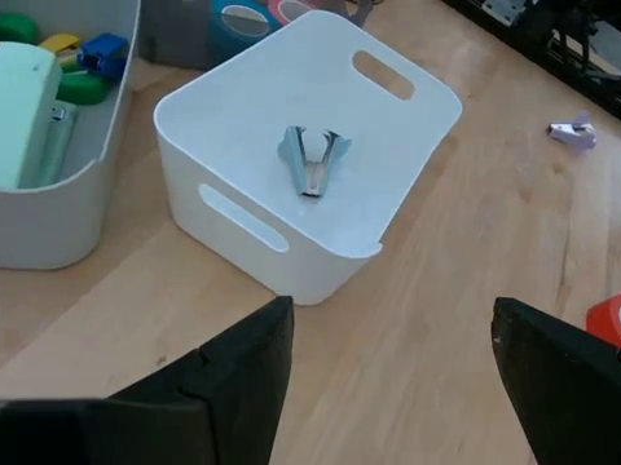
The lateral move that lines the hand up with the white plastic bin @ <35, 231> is 6.2 in left.
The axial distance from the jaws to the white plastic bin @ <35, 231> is 3.3 in.
